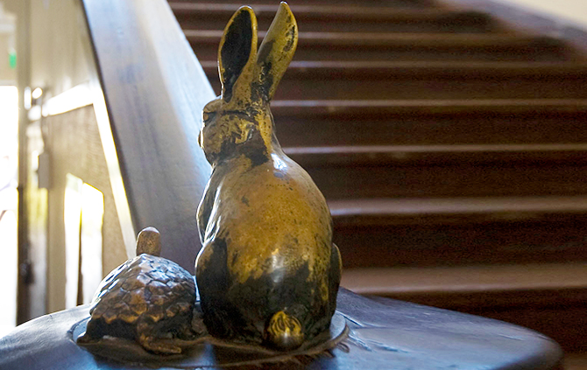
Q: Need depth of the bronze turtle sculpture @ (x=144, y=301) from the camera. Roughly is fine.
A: Roughly 30 in
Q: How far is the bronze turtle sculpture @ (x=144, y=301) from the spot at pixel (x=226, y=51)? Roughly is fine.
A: Roughly 9 in
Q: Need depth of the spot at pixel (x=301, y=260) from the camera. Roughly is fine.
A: Roughly 31 in
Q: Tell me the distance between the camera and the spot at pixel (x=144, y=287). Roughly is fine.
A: Roughly 31 in
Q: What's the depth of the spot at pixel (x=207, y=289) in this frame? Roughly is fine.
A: Roughly 31 in
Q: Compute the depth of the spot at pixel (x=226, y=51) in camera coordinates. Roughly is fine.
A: Roughly 33 in
